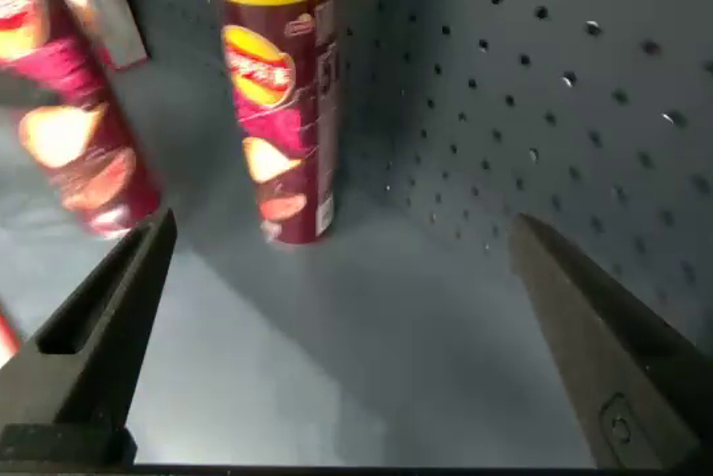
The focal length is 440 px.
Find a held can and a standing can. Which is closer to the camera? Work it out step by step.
Held can: at (78, 132), depth ≈ 23.2 cm
Standing can: at (283, 119), depth ≈ 26.9 cm
Depths: 23.2 < 26.9
Closer to the camera: held can
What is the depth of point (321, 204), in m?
0.339
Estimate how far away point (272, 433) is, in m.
0.281
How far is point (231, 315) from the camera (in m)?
0.340
